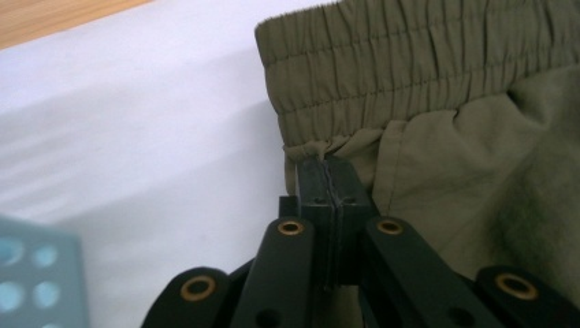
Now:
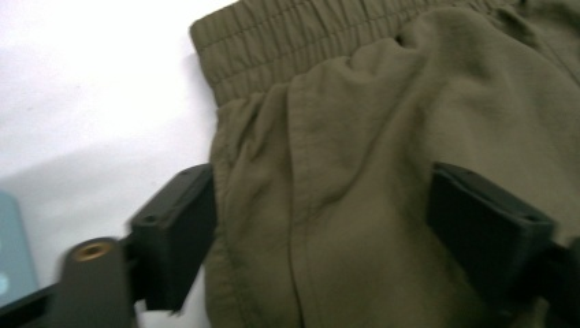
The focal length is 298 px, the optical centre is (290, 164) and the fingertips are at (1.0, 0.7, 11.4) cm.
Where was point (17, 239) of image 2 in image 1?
[76, 283]
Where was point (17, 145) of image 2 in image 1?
[84, 185]
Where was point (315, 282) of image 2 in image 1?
out of view
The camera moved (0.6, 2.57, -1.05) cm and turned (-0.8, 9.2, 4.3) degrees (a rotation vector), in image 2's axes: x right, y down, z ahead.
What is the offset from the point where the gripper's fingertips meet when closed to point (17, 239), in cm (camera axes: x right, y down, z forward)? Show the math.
In image 1: (76, 283)
Lens distortion: small
With the camera's turn undone = (76, 283) rotated by (0.8, -9.2, -4.3) degrees = (7, 314)
Disparity in y = 314 − 239 = 75 px
Pixels from centre = 314 − 164 = 150 px
Depth = (focal length × move down − pixels from centre × move ahead) ÷ disparity = (298 × 2.57 − 150 × (-1.05)) ÷ 75 = (765.86 − (-157.5)) ÷ 75 = 923.36 ÷ 75 = 12.3 cm
Right of the camera ≈ -11.4 cm
Down from the camera ≈ 3.2 cm
From the fingertips = (right, down, depth) − fingertips = (-11.4, 3.2, 12.3) − (1.0, 0.7, 11.4) = (-12.4, 2.5, 0.9) cm
Is that point where the fingertips would close? no
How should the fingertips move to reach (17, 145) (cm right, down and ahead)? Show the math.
In image 1: (84, 185)
Lens distortion: small
With the camera's turn undone = (84, 185) rotated by (0.8, -9.2, -4.3) degrees = (7, 203)
Disparity in y = 203 − 145 = 58 px
Pixels from centre = 203 − 164 = 39 px
Depth = (focal length × move down − pixels from centre × move ahead) ÷ disparity = (298 × 2.57 − 39 × (-1.05)) ÷ 58 = (765.86 − (-40.95)) ÷ 58 = 806.81 ÷ 58 = 13.9 cm
Right of the camera ≈ -12.9 cm
Down from the camera ≈ -0.9 cm
From the fingertips = (right, down, depth) − fingertips = (-12.9, -0.9, 13.9) − (1.0, 0.7, 11.4) = (-13.9, -1.6, 2.5) cm
Is that point where the fingertips would close? no
